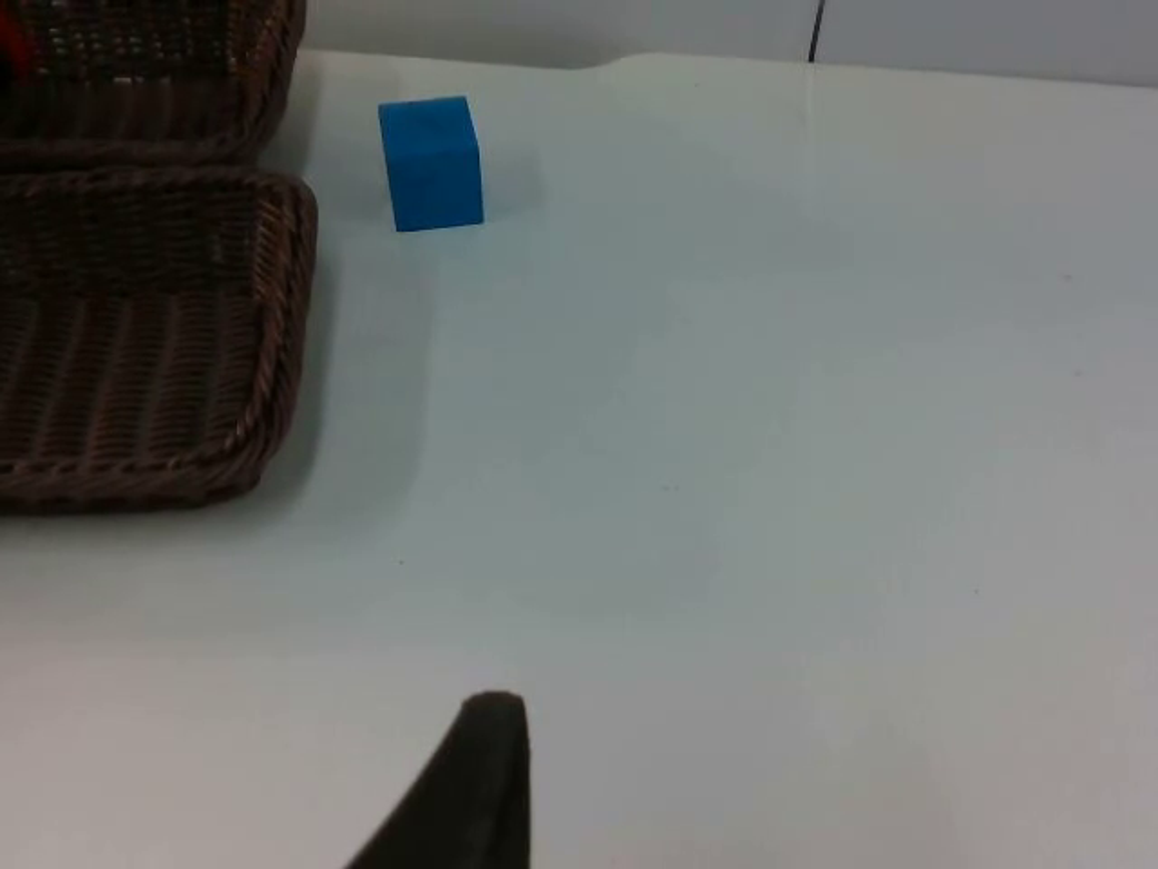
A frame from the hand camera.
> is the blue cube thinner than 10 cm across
yes
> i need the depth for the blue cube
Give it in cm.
approximately 57.9 cm
